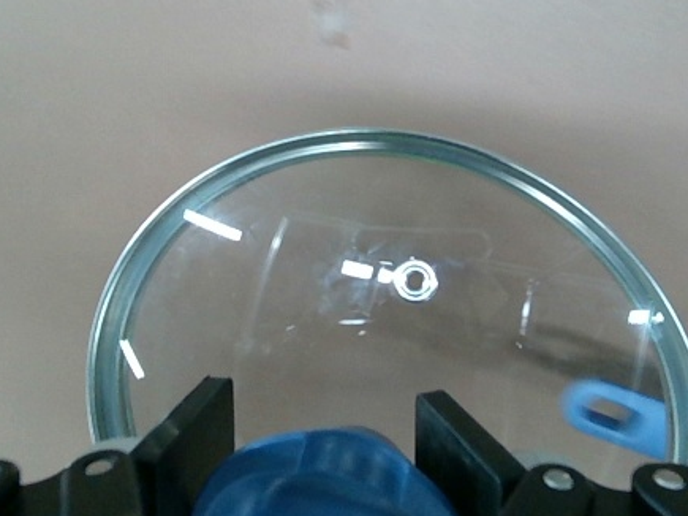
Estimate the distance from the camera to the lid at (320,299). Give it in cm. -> Close to 47.4cm.
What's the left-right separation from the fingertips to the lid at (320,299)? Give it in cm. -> It's 2.5cm left.
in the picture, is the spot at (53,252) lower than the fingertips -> No.
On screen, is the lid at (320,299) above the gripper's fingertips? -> Yes.
